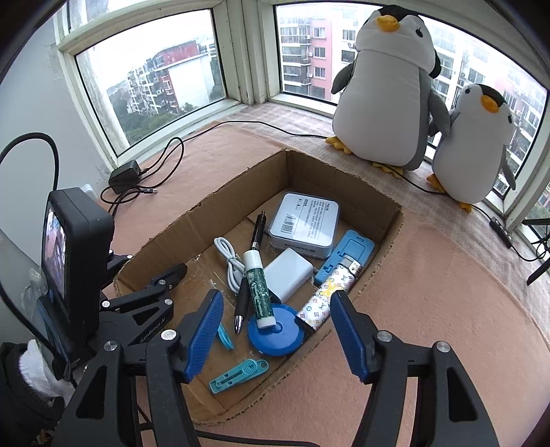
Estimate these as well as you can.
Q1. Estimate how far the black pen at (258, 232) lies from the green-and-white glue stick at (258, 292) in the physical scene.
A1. 7.6 cm

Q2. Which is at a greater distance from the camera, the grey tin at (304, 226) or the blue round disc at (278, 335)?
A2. the grey tin

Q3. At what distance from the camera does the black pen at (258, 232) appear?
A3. 23.1 cm

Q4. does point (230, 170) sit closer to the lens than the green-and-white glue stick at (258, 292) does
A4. no

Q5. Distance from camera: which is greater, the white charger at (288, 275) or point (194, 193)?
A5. point (194, 193)

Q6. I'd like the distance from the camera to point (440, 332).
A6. 16.7 cm

